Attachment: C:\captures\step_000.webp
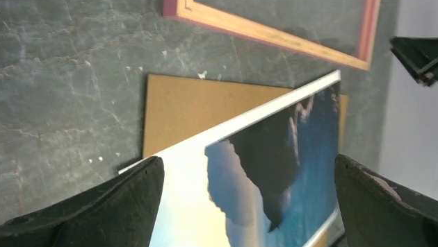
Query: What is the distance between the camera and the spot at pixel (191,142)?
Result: 29.5 centimetres
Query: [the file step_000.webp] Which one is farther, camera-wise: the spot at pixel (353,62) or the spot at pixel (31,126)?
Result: The spot at pixel (353,62)
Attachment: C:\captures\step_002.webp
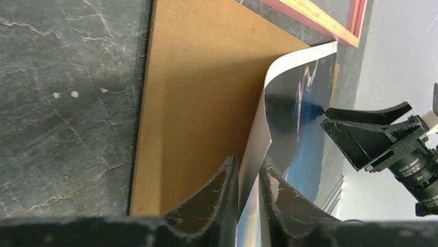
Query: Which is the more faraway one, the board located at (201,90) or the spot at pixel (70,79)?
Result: The board located at (201,90)
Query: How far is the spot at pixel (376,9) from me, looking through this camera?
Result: 68.5 centimetres
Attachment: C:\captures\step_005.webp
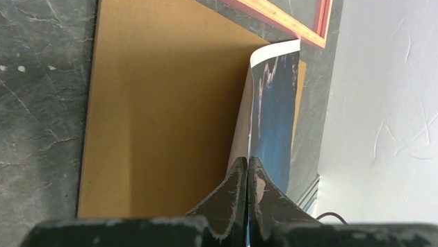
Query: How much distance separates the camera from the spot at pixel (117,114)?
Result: 19.5 centimetres
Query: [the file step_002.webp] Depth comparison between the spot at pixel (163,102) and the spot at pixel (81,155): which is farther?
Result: The spot at pixel (163,102)
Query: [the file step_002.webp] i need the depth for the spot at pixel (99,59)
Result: 13.7 centimetres
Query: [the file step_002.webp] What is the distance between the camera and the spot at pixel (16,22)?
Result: 10.9 centimetres
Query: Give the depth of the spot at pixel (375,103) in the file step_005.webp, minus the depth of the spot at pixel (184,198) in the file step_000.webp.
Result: 42.4 centimetres
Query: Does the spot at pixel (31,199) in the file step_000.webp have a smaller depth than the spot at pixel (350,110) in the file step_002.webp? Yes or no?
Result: Yes
